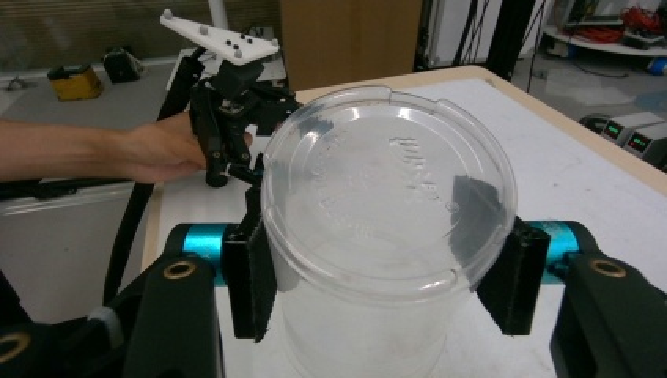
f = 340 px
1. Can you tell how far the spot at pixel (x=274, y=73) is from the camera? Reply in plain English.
The distance between the lens and the spot at pixel (x=274, y=73) is 6 ft.
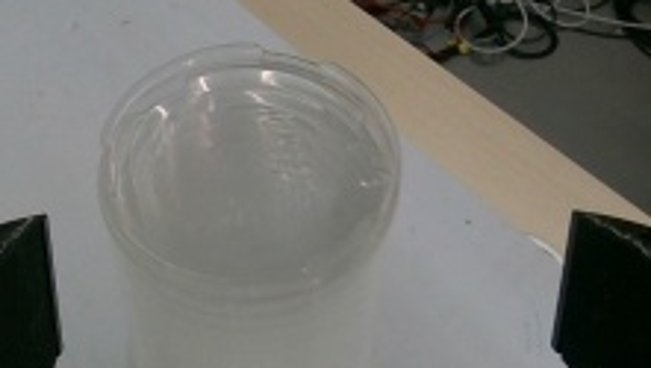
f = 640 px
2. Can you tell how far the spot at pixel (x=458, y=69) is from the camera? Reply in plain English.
The distance between the lens and the spot at pixel (x=458, y=69) is 4 ft.
